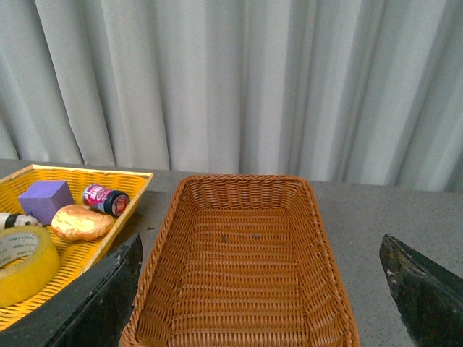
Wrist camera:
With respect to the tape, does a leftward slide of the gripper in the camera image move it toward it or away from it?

toward it

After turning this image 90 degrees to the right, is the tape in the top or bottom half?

top

